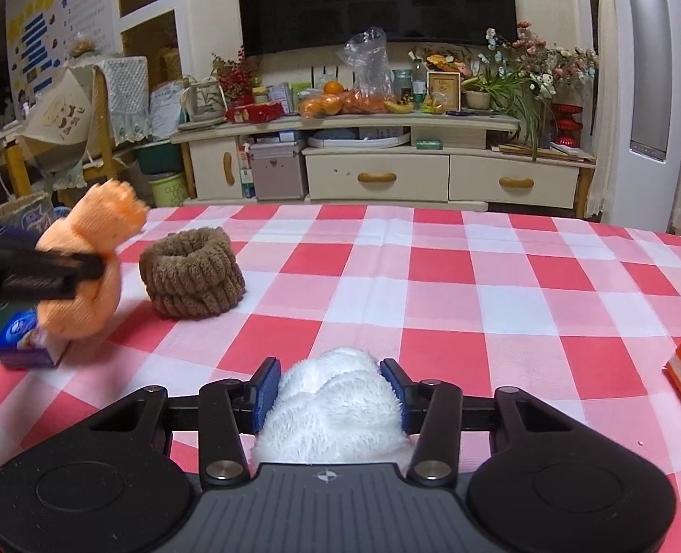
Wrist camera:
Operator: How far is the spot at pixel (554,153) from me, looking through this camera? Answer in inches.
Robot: 41.0 in
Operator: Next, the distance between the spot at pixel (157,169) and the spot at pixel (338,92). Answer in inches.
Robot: 35.3 in
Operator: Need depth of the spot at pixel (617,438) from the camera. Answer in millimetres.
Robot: 119 mm
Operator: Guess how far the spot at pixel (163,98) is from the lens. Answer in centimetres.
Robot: 140.6 cm
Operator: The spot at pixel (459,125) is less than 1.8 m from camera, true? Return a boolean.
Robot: true
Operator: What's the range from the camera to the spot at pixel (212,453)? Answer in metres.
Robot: 0.059 m
